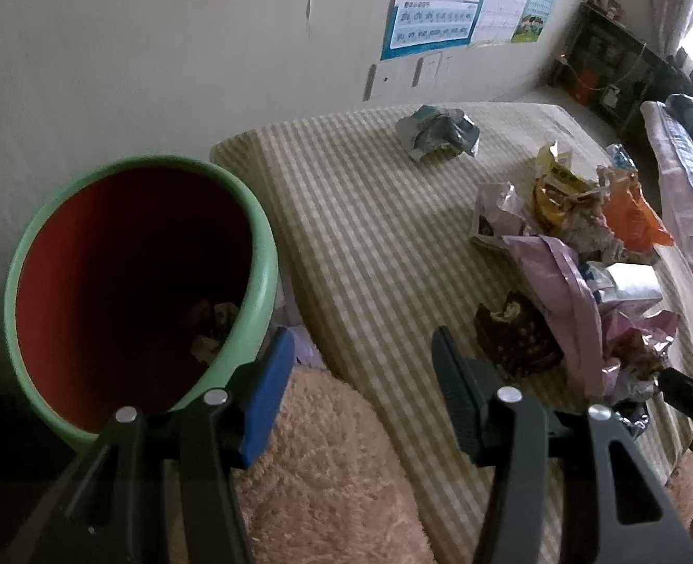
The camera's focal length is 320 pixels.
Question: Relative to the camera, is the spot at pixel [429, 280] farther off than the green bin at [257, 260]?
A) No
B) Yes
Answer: B

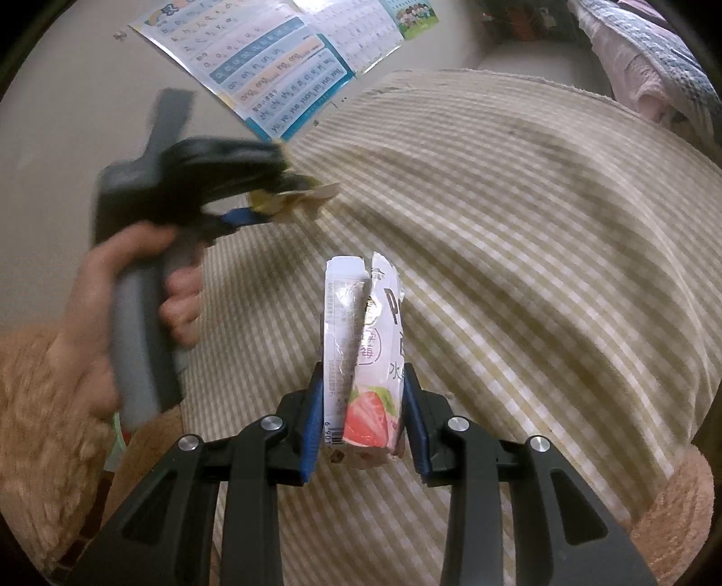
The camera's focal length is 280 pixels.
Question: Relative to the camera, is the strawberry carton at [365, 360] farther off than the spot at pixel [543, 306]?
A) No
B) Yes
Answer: A

